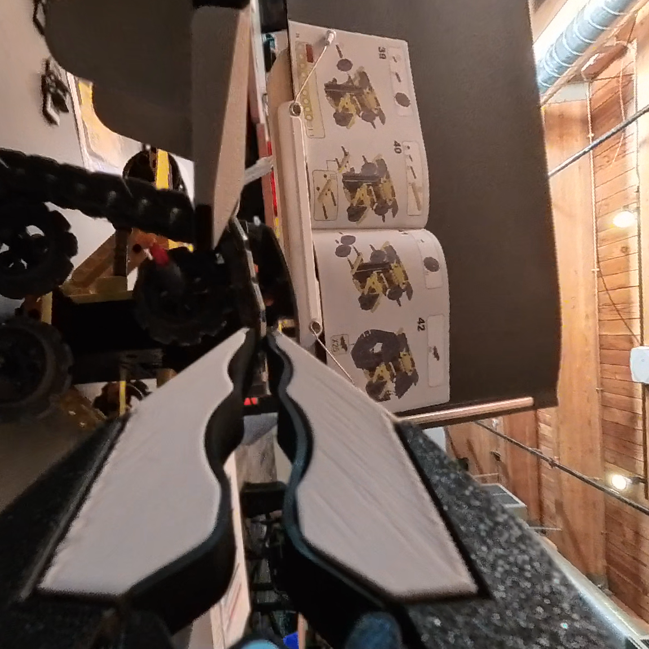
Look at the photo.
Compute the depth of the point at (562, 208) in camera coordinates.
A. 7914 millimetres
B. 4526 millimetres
B.
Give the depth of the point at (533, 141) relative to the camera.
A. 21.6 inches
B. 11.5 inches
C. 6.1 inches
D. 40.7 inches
A.
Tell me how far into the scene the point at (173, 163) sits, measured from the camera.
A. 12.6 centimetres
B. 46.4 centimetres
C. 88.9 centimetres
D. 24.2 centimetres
D.
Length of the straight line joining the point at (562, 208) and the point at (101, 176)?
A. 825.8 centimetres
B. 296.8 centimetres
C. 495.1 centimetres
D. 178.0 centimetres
C.
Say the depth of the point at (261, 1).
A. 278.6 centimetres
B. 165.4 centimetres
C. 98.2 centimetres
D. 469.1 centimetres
B.
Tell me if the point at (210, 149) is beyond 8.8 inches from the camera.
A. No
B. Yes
A.
